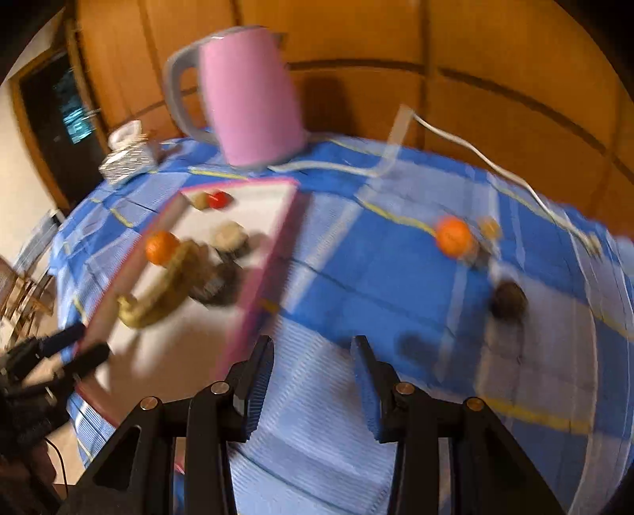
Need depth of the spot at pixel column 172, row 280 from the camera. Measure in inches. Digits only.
7.8
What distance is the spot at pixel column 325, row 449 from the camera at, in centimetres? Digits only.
12.9
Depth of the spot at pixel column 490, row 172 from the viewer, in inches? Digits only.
12.0
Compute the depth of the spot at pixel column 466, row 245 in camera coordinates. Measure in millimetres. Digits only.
192
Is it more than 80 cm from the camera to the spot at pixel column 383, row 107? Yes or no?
no
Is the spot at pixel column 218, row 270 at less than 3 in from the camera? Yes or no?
no
